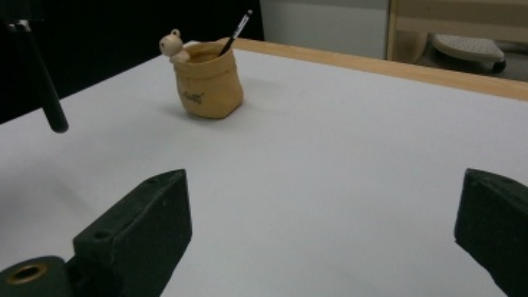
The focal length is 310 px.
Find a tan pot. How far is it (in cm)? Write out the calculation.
Location: (207, 85)
Edges: (177, 87), (236, 72)
Span in the image = √((236 - 177)² + (87 - 72)²) = 61 px
Actual span ≈ 7.8 cm
Distance = focal length × actual span / span in the image = 310 × 7.8 / 61 = 39.6 cm
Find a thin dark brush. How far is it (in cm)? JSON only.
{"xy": [240, 27], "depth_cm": 37.3}
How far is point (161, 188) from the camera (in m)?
0.081
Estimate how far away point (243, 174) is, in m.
0.317
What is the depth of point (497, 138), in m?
0.319
